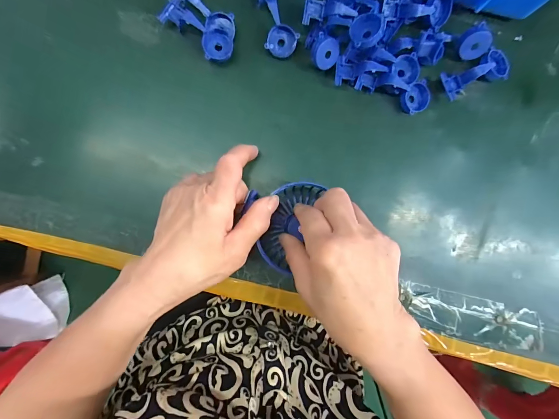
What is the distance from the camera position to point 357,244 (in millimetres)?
223

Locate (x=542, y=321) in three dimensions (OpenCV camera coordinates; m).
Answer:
(0.278, 0.119, 0.317)

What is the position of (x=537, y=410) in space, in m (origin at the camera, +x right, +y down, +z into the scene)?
(0.578, 0.452, 0.671)

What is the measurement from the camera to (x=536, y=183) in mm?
306

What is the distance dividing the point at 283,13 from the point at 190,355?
0.379 metres

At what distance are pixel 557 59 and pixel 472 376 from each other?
83.7 centimetres

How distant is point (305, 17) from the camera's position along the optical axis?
293 mm

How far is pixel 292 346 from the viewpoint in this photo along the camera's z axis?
1.119 ft

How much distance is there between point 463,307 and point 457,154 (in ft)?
0.523

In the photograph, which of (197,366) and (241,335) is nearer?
(197,366)

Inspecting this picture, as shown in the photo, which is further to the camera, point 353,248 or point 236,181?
point 236,181

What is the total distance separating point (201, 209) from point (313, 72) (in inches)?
7.49

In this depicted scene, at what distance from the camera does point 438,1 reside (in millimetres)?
298

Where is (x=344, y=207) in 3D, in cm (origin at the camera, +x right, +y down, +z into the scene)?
(5.3, -0.2, 24.5)

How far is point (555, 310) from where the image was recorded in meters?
0.317

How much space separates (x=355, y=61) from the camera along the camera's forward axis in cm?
30.2

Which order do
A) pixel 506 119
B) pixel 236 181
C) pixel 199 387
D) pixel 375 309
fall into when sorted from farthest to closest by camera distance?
pixel 506 119 → pixel 199 387 → pixel 236 181 → pixel 375 309

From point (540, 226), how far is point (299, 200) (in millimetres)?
253

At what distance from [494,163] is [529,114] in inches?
2.56

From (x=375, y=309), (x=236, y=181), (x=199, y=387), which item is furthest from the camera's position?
(x=199, y=387)

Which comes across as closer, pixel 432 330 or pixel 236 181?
pixel 236 181

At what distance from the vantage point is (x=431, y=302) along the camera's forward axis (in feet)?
1.035

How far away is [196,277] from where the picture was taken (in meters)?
0.230
